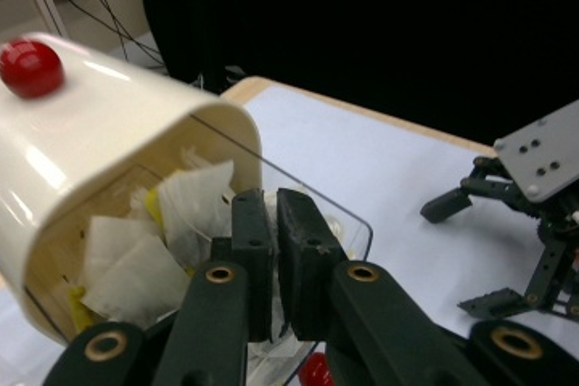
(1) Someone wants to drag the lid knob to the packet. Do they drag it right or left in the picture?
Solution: Right
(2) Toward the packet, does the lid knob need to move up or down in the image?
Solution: Down
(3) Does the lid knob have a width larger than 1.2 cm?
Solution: Yes
